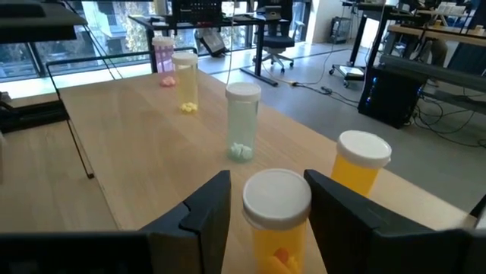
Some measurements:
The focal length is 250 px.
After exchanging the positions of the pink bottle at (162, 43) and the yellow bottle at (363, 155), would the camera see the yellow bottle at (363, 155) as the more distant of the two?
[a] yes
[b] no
a
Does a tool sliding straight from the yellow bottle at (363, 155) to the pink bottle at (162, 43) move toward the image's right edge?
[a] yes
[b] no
b
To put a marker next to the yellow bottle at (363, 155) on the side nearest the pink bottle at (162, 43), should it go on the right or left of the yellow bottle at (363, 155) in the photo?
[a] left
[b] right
a
